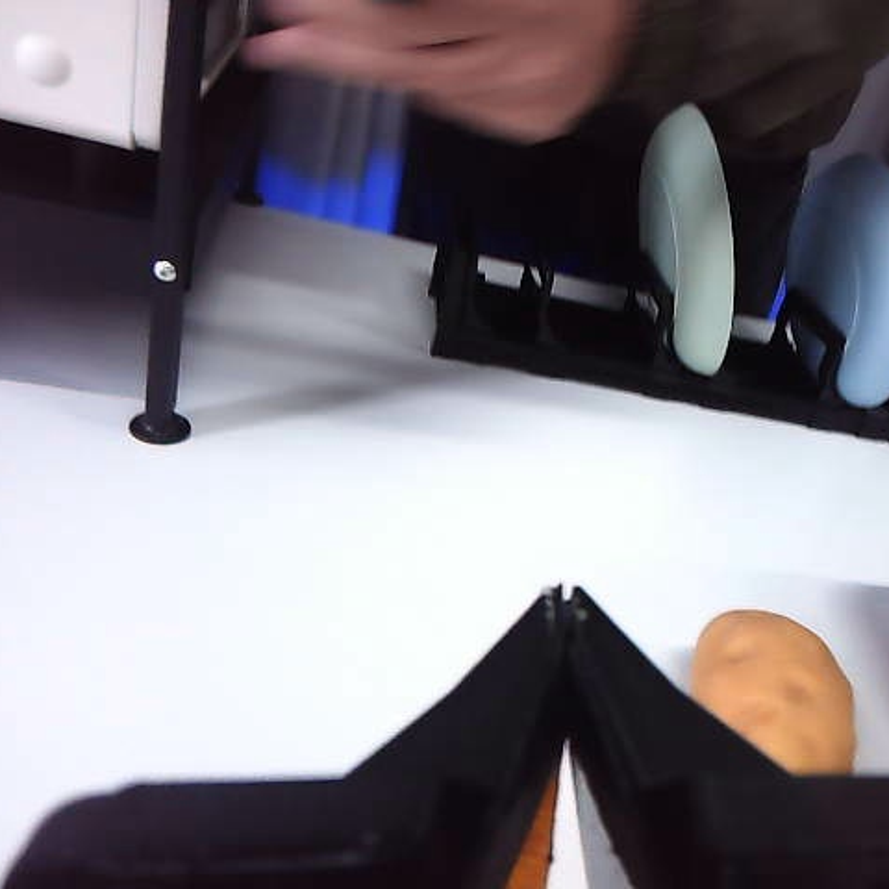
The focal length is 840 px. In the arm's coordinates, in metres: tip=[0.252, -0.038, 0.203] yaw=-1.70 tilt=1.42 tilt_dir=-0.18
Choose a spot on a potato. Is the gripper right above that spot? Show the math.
Potato: at (765, 675)
Spot straight below the gripper: below the picture
Error right in the picture: about 0.115 m
Error up in the picture: about 0.133 m
Picture right, in the arm's axes = (cos(yaw), sin(yaw)) = (cos(-1.70), sin(-1.70)) = (-0.129, -0.992)
Picture up, in the arm's axes = (-sin(yaw), cos(yaw)) = (0.992, -0.129)
Move = error right * picture right + error up * picture up = 0.115 * (-0.129, -0.992) + 0.133 * (0.992, -0.129) = (0.117, -0.131) m
Goal = tip + move = (0.252, -0.038) + (0.117, -0.131) = (0.369, -0.169) m
Length of the move = sqrt(0.117^2 + (-0.131)^2) = 0.176 m
Lined up (within 0.02 m)? 0.176 >= 0.02, so no
